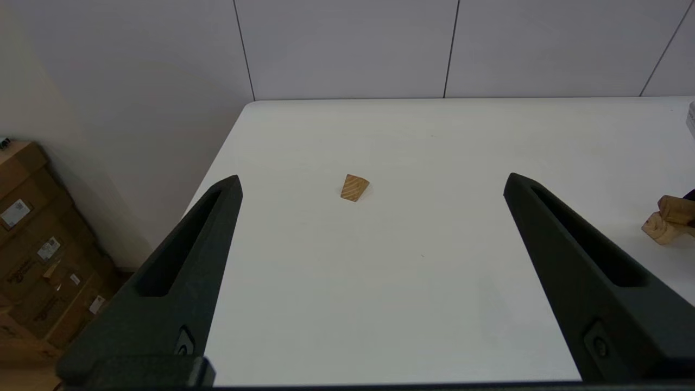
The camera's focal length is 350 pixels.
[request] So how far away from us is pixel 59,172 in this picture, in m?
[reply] About 0.950 meters
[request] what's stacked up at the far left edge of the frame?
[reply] Brown boxes with white labels on them.
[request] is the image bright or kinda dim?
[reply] a bit dim
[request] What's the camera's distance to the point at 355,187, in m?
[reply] About 0.491 meters
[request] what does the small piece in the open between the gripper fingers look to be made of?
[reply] wood, by the look of it
